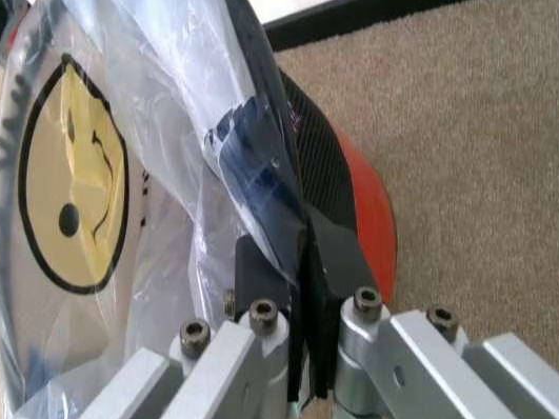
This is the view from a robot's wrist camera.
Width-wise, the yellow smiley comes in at 64 mm.
